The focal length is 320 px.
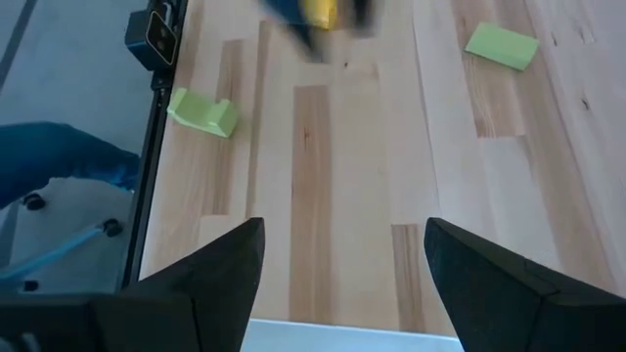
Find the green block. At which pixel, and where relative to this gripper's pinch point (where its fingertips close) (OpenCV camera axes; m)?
[203, 110], offset (-0.129, -0.090, 0.219)

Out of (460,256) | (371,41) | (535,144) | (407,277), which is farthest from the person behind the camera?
(371,41)

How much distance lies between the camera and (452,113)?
30.9 centimetres

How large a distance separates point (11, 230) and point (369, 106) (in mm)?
1545

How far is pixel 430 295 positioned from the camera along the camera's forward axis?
0.841 feet

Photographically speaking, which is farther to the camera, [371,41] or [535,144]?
[371,41]

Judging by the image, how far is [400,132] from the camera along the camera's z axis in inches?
12.17

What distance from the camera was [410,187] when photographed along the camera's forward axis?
0.950ft

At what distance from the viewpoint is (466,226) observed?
0.272m

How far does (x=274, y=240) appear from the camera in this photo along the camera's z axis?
0.288 m

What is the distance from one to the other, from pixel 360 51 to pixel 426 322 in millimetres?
276

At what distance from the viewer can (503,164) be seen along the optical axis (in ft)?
0.938

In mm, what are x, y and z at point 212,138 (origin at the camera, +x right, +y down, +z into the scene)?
(-111, -43, 334)

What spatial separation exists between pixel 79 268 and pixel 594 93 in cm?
143.7

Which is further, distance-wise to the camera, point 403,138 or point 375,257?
point 403,138

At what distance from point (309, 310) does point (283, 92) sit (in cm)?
22.0

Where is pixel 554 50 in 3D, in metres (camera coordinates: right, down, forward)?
(0.241, -0.131, 0.320)

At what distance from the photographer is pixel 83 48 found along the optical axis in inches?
60.10
